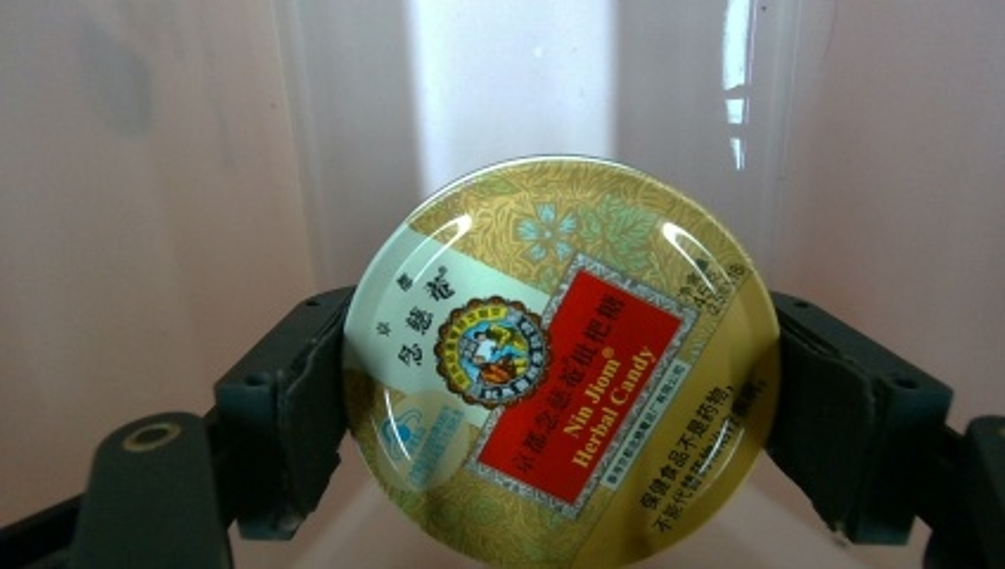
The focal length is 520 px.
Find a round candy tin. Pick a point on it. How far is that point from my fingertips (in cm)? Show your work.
Where the fingertips would meet: pixel (542, 313), depth ~ 11.2 cm
Round candy tin: pixel (562, 328), depth ~ 7.1 cm
Ahead = object depth - fingertip depth = 7.1 - 11.2 = -4.1 cm
Right of the fingertips ~ 0.0 cm
Down from the fingertips ~ 0.0 cm
Distance = sqrt(ahead**2 + right**2 + down**2) = sqrt((-4.1)**2 + 0.0**2 + 0.0**2) = 4.1 cm
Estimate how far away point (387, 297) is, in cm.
7.1
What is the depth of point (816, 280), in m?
0.162
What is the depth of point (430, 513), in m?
0.077
